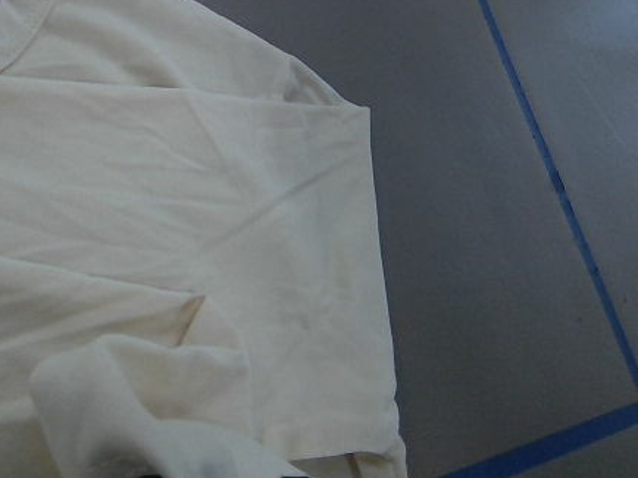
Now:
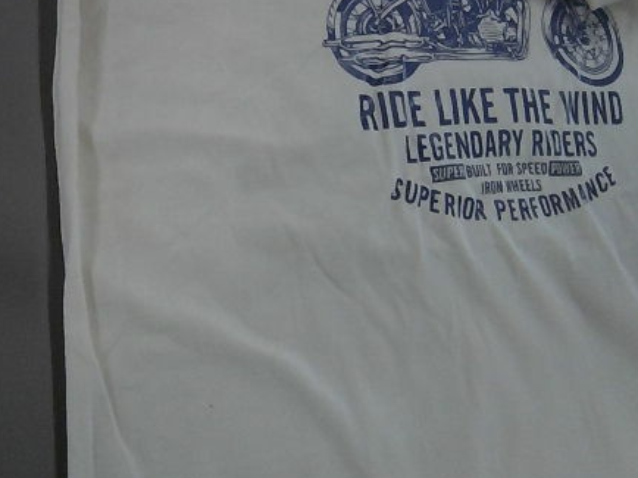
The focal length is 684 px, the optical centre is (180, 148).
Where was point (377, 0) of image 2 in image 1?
out of view
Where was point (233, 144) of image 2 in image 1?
out of view
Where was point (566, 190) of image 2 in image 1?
out of view
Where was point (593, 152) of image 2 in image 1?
out of view
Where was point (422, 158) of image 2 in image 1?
out of view
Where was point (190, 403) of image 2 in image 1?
out of view
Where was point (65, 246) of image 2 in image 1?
out of view
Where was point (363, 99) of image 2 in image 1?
out of view
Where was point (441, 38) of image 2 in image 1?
out of view
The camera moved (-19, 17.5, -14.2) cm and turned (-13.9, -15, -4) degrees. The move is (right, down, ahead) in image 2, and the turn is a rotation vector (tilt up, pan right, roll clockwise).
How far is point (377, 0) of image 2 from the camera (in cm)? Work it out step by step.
In image 1: out of view, so can't triangulate
Depth: about 31.4 cm
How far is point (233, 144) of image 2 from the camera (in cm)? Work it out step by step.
In image 1: out of view, so can't triangulate
Depth: about 27.8 cm
